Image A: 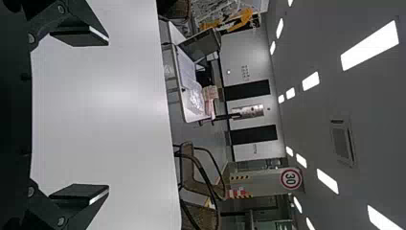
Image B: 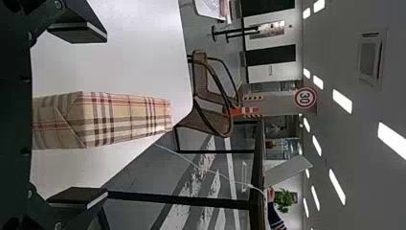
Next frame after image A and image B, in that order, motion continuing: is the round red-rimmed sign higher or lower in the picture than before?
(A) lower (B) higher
B
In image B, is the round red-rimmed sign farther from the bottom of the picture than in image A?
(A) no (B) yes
B
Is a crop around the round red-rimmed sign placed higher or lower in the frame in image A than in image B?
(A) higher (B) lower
B
